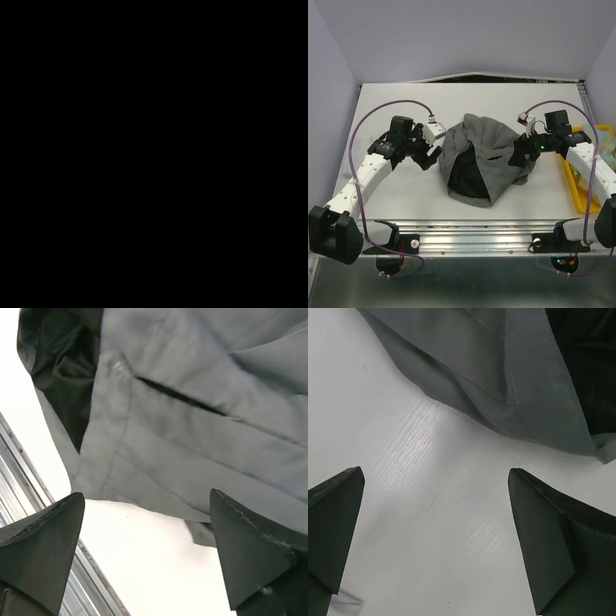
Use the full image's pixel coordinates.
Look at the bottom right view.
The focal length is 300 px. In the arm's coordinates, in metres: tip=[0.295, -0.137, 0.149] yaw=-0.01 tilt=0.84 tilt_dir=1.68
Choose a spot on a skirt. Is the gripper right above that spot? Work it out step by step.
Skirt: pixel (452, 330)
Going straight down, the gripper lands at: (458, 450)
Error right in the picture ≈ -0.001 m
Error up in the picture ≈ 0.100 m
Picture right, in the arm's axes = (cos(yaw), sin(yaw)) = (cos(-0.01), sin(-0.01)) = (1.000, -0.010)
Picture up, in the arm's axes = (-sin(yaw), cos(yaw)) = (0.010, 1.000)
Move = error right · picture right + error up · picture up = -0.001 · (1.000, -0.010) + 0.100 · (0.010, 1.000) = (0.000, 0.100) m
New position = tip + move = (0.295, -0.137) + (0.000, 0.100) = (0.295, -0.037) m
Distance to move = √(0.000² + 0.100²) = 0.100 m
Lined up (within 0.02 m)? 0.100 ≥ 0.02, so no
